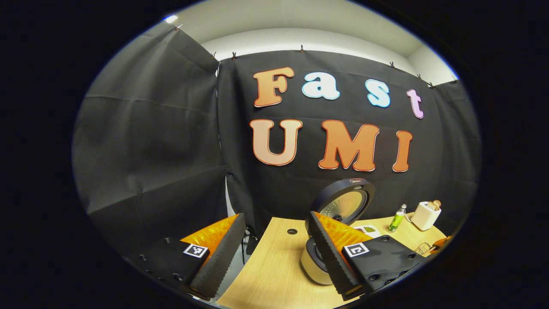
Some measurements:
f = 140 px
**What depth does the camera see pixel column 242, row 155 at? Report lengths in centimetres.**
Pixel column 242, row 155 lies at roughly 101.7 cm from the camera.

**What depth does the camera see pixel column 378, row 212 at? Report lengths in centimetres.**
Pixel column 378, row 212 lies at roughly 70.0 cm from the camera.

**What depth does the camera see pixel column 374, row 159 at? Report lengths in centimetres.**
Pixel column 374, row 159 lies at roughly 69.6 cm from the camera.

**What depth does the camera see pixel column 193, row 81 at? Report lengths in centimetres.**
Pixel column 193, row 81 lies at roughly 63.0 cm from the camera.

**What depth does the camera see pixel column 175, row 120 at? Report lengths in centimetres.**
Pixel column 175, row 120 lies at roughly 53.1 cm from the camera.

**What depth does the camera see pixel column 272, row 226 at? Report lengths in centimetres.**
Pixel column 272, row 226 lies at roughly 74.6 cm from the camera.

